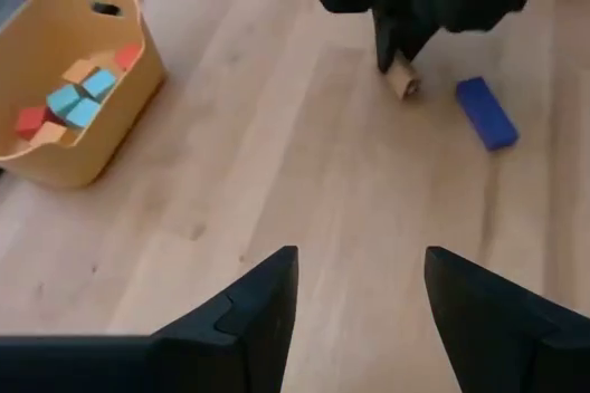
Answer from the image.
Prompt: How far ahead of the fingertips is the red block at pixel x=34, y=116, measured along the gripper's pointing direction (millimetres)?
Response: 284

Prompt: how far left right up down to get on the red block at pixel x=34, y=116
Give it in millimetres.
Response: 315 left and 15 up

